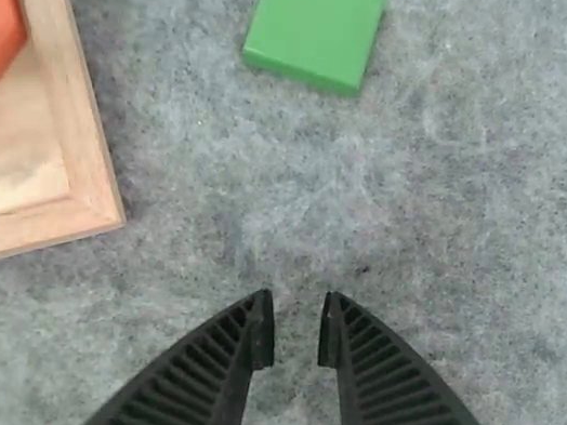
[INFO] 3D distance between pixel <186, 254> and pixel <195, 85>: 0.051 m.
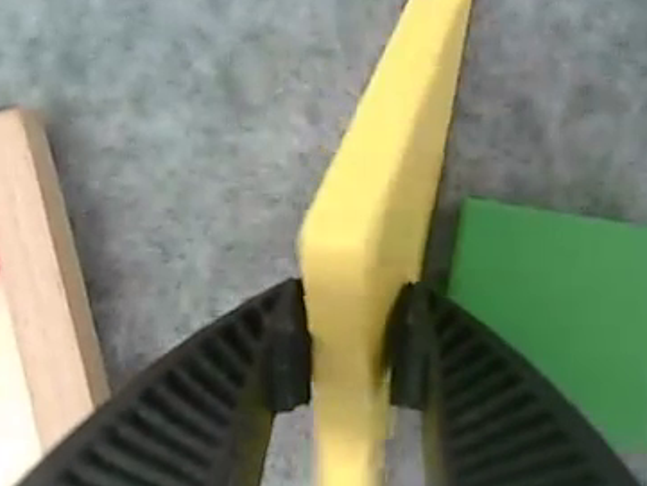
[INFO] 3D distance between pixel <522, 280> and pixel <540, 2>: 0.049 m.
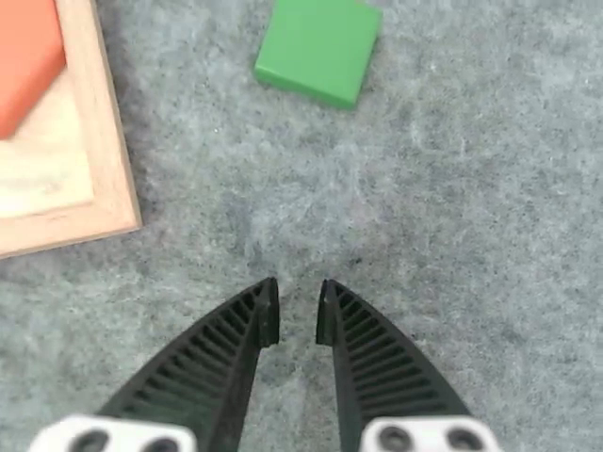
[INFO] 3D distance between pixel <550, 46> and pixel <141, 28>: 0.156 m.
